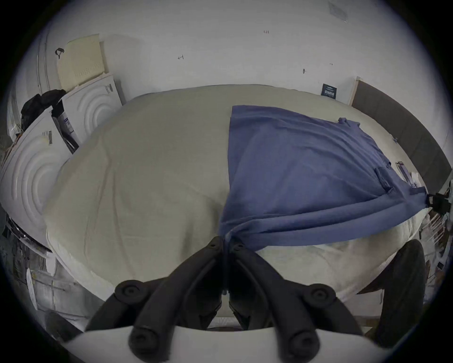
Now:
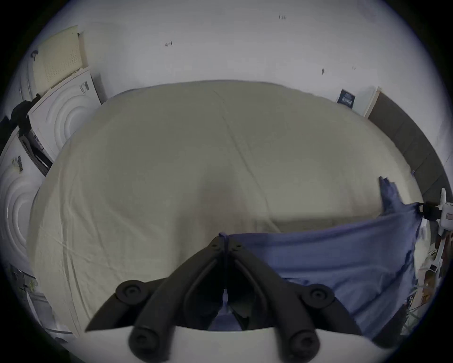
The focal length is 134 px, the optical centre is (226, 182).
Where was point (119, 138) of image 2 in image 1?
[156, 113]
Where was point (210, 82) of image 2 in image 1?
[214, 86]
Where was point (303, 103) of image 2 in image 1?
[285, 94]
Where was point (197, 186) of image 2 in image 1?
[216, 122]
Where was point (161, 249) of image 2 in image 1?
[197, 143]
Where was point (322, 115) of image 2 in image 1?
[299, 100]
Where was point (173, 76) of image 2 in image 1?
[184, 83]
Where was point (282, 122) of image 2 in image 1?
[265, 102]
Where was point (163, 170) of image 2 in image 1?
[195, 120]
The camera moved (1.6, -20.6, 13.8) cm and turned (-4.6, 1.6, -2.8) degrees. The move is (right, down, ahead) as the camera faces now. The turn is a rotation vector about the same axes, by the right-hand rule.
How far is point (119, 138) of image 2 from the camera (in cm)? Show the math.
Match in image 1: (156, 113)
Lens distortion: too large to triangulate
Depth ≈ 28.4 cm
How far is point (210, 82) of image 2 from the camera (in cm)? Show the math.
Match in image 1: (214, 86)
Lens distortion: too large to triangulate
Depth ≈ 59.2 cm
